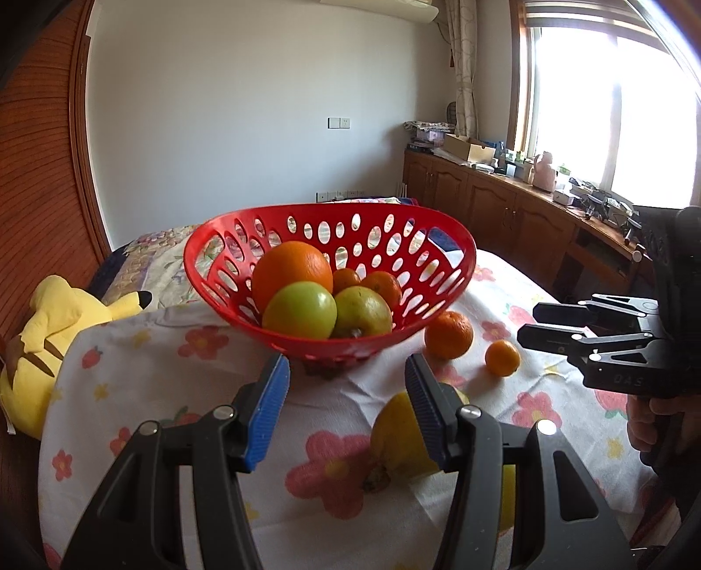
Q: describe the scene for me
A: A red plastic basket of fruit sits on a table with a floral cloth, with a few more pieces of fruit lying outside it. A gripper with blue pads points at it from the near edge, and a hand holds another black gripper at the right. Behind are a pale wall, wooden cabinets and a bright window, with a yellow plush toy off to the left.
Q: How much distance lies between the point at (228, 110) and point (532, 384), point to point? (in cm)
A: Approximately 202.1 cm
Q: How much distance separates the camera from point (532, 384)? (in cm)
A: Approximately 20.5 cm
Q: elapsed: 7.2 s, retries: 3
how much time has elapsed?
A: 7.2 s
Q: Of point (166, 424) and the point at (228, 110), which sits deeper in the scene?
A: The point at (228, 110)
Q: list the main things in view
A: red basket, assorted fruit, floral tablecloth, yellow plush toy, black grippers, a hand, wooden cabinets, window, curtain
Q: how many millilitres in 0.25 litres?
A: 0.25 litres is 250 millilitres.
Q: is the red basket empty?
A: No, there's fruit in it.
